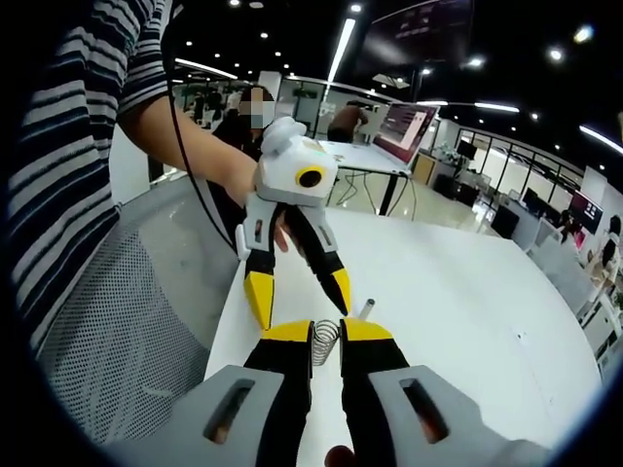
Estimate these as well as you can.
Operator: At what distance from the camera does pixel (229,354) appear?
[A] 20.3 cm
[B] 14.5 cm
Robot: A
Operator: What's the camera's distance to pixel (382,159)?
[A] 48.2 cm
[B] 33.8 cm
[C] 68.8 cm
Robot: C
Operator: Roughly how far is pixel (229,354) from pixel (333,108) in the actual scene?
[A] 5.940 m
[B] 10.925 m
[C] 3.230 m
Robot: A
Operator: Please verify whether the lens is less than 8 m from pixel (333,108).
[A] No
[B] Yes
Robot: B
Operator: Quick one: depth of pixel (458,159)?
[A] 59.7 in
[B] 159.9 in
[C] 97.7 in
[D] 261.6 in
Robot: B
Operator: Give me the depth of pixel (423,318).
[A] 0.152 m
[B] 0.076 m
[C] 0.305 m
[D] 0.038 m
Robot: C
